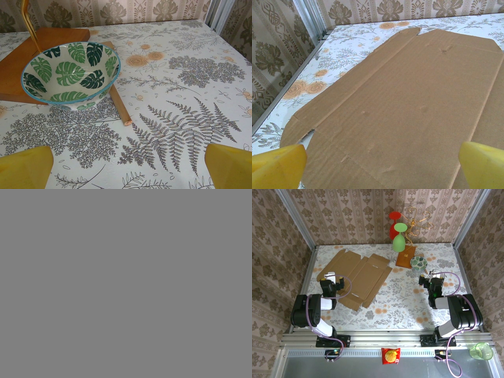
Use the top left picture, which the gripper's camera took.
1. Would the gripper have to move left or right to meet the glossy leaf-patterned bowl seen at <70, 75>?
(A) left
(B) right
(A) left
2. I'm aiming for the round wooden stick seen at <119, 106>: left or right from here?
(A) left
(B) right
(A) left
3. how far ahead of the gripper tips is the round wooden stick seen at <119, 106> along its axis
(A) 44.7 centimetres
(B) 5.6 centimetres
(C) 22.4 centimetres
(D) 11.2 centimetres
(D) 11.2 centimetres
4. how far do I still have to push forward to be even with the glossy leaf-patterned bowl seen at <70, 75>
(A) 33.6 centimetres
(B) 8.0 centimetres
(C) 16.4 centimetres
(C) 16.4 centimetres
